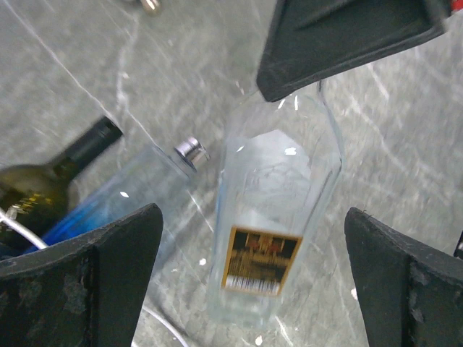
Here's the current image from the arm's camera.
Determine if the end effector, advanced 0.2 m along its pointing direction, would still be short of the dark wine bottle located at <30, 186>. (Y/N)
N.

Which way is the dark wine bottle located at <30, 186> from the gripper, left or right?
left

